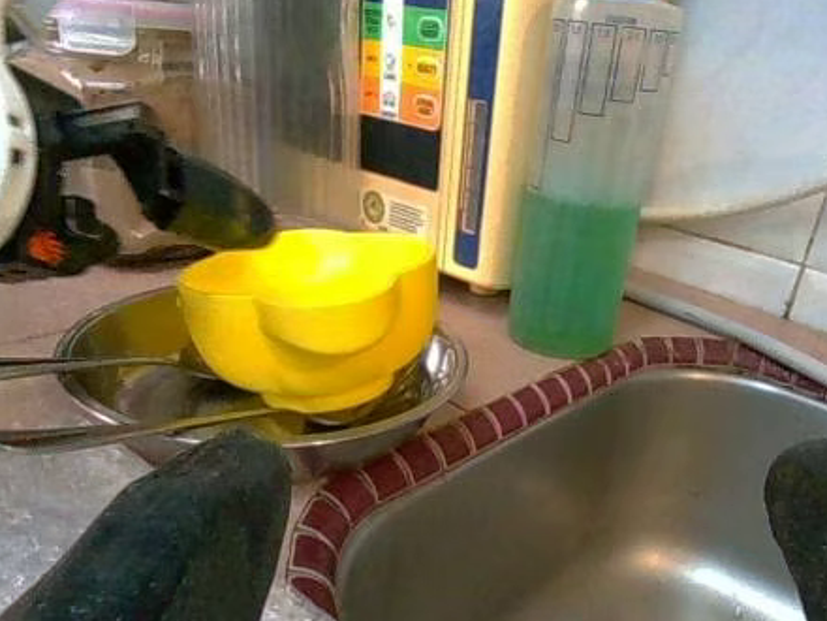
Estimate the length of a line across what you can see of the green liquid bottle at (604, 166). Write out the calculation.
Actual size ≈ 5.5 cm
Edge pixels: (539, 155), (650, 174)
Apparent size = √((650 − 539)² + (174 − 155)²) = 113 px
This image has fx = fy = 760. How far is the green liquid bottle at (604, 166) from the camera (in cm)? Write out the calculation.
Distance = focal length × actual size / apparent size = 760 × 5.5 / 113 = 37.0 cm
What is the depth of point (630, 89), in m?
0.343
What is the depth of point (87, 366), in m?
0.298
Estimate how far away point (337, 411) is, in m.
0.301
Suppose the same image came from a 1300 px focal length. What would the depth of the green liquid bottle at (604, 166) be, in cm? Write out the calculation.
Distance = focal length × actual size / apparent size = 1300 × 5.5 / 113 = 63.3 cm
